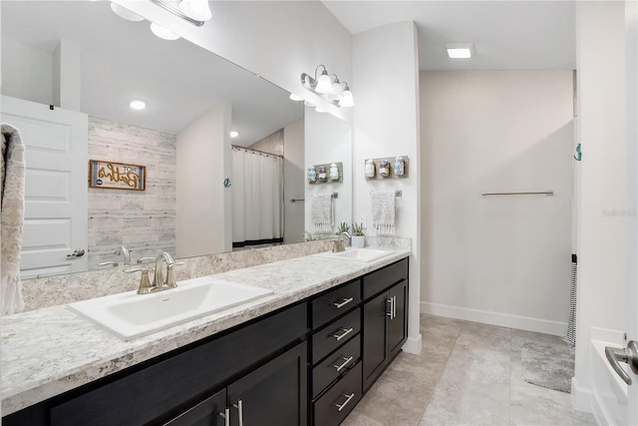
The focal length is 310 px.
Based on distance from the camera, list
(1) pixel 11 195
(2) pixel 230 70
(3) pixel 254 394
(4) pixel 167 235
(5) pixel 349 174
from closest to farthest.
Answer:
1. (1) pixel 11 195
2. (3) pixel 254 394
3. (4) pixel 167 235
4. (2) pixel 230 70
5. (5) pixel 349 174

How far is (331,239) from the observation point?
8.66 ft

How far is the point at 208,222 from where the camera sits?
1.61 meters

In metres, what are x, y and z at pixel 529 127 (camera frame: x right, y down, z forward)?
(2.07, -0.84, 3.06)

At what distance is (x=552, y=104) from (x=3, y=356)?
3.98m

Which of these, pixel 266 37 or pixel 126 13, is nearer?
pixel 126 13

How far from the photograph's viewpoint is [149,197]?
54.1 inches

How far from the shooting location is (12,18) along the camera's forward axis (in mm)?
1014

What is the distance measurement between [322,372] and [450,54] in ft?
9.63

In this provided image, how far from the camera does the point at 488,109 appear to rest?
3.23 m

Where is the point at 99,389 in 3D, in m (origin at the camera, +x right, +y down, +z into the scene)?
(-0.50, 0.40, 0.71)

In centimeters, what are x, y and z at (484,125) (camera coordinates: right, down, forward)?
(173, -91, 325)

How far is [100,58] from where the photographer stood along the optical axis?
1230mm

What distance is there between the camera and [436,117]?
345 cm

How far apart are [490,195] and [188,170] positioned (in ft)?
9.63

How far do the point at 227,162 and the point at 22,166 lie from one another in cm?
104

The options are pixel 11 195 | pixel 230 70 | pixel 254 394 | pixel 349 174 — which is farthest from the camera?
pixel 349 174

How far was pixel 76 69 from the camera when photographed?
1167 millimetres

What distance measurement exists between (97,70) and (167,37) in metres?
0.36

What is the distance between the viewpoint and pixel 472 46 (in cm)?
279

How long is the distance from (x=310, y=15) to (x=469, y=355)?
117 inches

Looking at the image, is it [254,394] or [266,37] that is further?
[266,37]

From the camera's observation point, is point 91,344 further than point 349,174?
No
